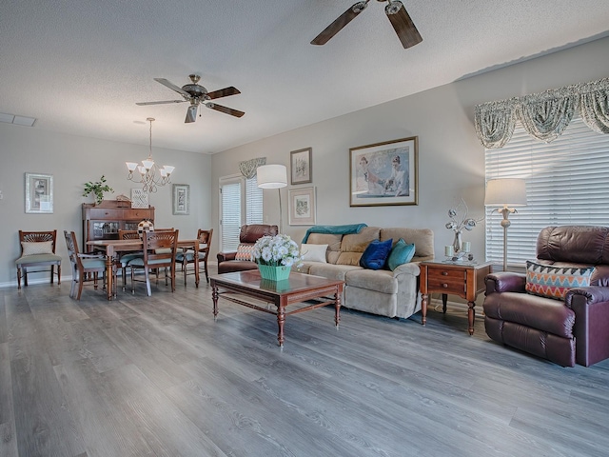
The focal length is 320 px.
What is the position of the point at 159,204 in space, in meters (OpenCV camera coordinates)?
(-3.22, -0.54, 7.19)

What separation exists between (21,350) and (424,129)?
4.78m

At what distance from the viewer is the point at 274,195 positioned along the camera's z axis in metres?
6.34

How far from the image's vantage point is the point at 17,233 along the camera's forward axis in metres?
5.60

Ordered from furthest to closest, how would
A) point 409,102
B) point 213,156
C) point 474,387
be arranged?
point 213,156
point 409,102
point 474,387

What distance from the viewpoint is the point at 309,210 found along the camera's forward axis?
18.6ft

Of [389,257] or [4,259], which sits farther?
[4,259]

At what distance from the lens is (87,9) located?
8.30 feet

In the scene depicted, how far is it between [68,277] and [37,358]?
4.25 meters

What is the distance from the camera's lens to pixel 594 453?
1.49 m

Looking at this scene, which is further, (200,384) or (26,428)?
(200,384)

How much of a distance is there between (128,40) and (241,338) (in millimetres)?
2911

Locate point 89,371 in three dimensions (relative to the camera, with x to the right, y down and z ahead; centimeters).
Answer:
(-154, 103, 232)

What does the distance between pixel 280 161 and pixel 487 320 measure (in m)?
4.44

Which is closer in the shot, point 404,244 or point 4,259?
point 404,244

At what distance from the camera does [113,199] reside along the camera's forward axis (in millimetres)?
6504

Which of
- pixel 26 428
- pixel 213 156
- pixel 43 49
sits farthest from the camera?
pixel 213 156

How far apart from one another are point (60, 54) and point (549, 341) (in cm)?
497

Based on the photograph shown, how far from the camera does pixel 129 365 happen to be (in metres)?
2.44

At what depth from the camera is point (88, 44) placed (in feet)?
9.87

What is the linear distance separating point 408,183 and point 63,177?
6.11 meters

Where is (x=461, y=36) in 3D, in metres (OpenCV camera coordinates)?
(1.41, -1.72, 2.91)

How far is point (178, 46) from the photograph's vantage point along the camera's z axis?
307 cm
